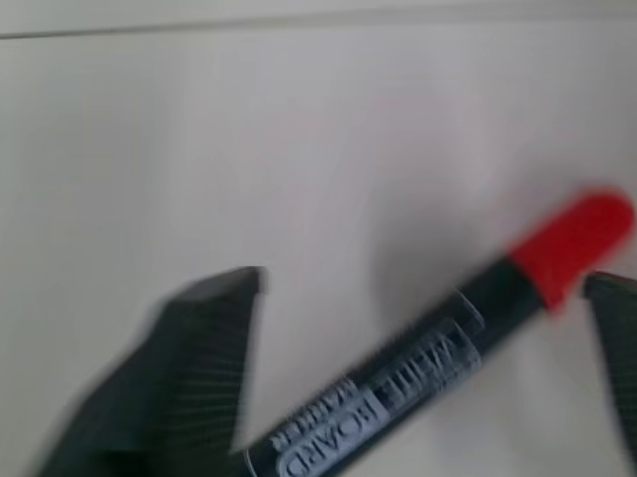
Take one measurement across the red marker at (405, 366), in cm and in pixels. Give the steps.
Real size ≈ 1.6 cm
Opposite edges: (388, 343), (434, 402)
Size in pixels = √((434 - 388)² + (402 - 343)²) = 75 px
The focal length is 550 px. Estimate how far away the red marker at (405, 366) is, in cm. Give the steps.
Depth = focal length · real size / size in pixels = 550 · 1.6 / 75 = 11.7 cm
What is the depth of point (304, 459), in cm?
11.2
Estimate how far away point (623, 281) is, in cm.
9.5
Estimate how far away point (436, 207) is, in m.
0.140
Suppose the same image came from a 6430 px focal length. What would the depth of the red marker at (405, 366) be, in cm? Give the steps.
Depth = focal length · real size / size in pixels = 6430 · 1.6 / 75 = 137.2 cm
